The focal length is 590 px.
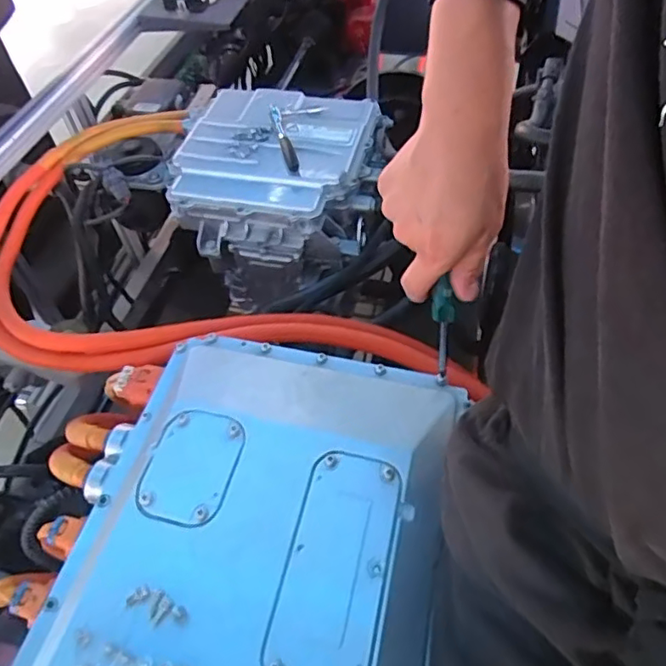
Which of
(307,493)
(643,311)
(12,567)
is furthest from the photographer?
(12,567)

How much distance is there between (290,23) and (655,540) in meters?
1.486

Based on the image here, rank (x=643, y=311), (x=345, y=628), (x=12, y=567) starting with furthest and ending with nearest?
(x=12, y=567) → (x=345, y=628) → (x=643, y=311)

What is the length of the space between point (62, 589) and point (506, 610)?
13.24 inches

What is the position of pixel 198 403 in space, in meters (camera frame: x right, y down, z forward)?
(-0.125, 0.062, 0.559)

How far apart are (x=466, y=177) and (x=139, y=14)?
100.2 cm

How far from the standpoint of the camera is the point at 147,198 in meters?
0.903

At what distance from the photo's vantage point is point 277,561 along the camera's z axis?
1.563 feet

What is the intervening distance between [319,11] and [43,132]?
0.855m

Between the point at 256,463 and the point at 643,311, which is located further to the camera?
the point at 256,463

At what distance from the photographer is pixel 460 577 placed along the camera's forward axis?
1.351ft

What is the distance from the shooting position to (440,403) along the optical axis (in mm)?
555

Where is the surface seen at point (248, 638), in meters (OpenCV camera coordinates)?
(-0.060, 0.210, 0.449)

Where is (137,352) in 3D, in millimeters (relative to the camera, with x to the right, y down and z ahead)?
(-225, 19, 681)

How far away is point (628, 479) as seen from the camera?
27.6 centimetres

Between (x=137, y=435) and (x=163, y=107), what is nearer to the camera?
(x=137, y=435)

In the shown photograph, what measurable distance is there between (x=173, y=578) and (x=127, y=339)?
0.300 meters

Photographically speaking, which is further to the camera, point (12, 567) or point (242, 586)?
point (12, 567)

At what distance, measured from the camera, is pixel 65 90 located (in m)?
0.957

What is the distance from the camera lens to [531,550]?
36.4 centimetres

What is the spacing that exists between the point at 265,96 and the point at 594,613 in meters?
0.768

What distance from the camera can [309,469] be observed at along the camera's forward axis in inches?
20.28

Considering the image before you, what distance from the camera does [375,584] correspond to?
0.465m
